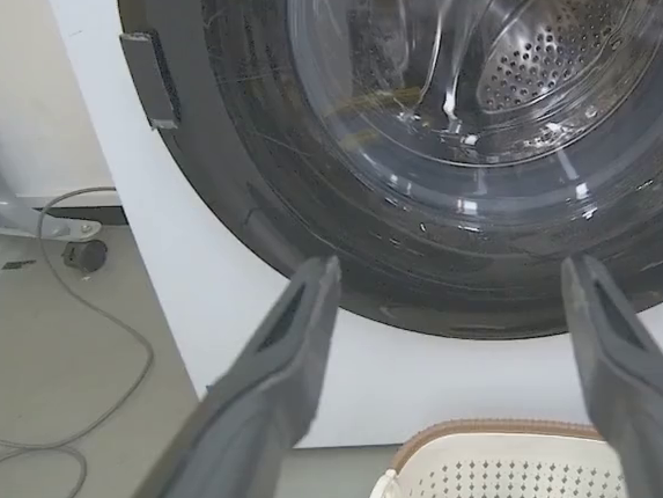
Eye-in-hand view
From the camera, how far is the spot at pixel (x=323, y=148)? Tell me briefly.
The spot at pixel (x=323, y=148) has a depth from the camera of 43.9 cm.

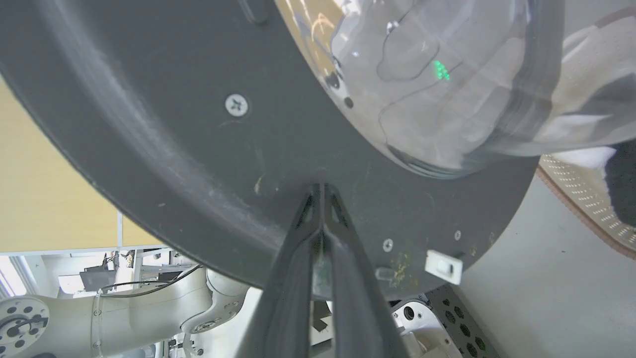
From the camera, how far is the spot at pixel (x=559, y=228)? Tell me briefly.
The spot at pixel (x=559, y=228) has a depth from the camera of 43.2 cm.

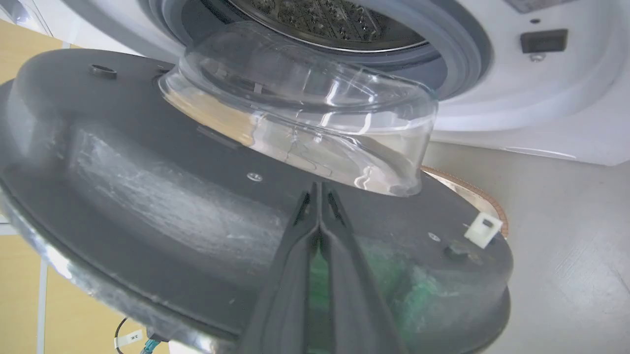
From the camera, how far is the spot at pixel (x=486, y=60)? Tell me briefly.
The spot at pixel (x=486, y=60) has a depth from the camera of 17.0 cm.

